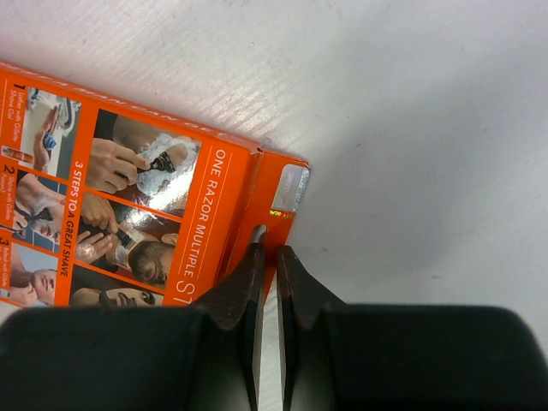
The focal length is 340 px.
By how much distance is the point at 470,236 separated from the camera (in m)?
0.140

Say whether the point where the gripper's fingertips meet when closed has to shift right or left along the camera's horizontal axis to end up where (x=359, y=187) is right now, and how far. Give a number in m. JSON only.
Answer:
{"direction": "right", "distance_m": 0.039}

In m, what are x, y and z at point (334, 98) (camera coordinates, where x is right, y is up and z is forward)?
(0.025, 0.042, 0.133)

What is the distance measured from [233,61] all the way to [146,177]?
57mm

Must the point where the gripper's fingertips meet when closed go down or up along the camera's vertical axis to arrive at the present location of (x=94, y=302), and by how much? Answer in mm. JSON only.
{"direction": "down", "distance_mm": 21}

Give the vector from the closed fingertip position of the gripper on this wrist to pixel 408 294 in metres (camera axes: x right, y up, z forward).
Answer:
(0.063, -0.021, 0.000)

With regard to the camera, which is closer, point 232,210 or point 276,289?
point 232,210

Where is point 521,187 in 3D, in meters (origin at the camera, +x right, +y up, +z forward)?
(0.100, 0.007, 0.133)

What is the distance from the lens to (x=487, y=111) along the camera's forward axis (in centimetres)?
12.8

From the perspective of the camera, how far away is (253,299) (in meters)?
0.086

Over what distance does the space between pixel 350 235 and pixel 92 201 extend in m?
0.105

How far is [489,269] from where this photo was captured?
14.3cm

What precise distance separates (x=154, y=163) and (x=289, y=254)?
0.060 meters

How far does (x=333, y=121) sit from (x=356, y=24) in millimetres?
36

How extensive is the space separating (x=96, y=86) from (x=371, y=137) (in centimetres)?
11.8

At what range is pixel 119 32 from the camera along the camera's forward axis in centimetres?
13.7

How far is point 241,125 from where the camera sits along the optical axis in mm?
140

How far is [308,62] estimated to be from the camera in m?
0.131

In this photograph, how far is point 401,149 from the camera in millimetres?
135

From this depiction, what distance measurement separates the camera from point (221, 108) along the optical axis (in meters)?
0.139

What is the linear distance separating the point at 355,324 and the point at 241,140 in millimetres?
104

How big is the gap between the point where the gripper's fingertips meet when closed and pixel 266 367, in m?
0.066

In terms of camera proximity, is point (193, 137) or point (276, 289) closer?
point (193, 137)

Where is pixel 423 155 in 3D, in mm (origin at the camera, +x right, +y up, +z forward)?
(61, 20, 134)
